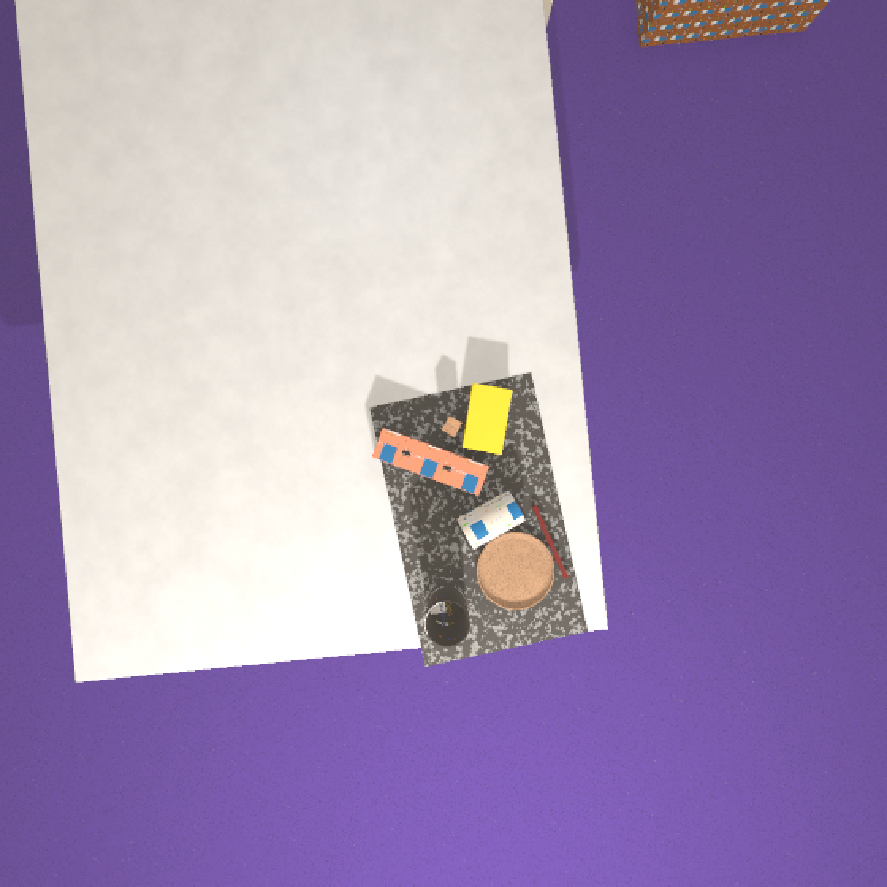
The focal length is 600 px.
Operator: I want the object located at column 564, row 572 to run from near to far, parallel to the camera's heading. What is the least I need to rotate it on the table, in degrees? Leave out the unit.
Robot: 20
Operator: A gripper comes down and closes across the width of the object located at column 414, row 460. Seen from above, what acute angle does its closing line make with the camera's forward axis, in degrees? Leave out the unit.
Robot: 20
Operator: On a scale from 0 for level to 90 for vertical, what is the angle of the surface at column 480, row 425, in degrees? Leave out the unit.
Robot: 0
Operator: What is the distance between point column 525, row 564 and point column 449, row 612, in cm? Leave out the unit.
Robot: 17.5
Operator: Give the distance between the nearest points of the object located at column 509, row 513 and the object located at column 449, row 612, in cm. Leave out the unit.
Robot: 8.4
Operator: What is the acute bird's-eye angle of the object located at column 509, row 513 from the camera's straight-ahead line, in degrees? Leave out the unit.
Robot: 65
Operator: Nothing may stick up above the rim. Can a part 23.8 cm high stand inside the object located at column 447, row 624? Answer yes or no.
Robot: No.
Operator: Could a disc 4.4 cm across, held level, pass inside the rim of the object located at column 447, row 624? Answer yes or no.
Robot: Yes.
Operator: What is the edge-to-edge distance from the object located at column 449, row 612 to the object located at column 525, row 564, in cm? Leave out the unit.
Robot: 3.7
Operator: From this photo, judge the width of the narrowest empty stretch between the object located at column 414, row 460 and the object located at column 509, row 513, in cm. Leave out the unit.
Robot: 2.0
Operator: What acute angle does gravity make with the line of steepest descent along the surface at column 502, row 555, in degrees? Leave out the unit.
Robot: 90
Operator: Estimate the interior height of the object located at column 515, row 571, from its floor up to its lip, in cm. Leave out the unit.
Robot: 0.9
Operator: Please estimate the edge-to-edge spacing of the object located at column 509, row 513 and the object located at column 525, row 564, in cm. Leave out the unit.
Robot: 1.0
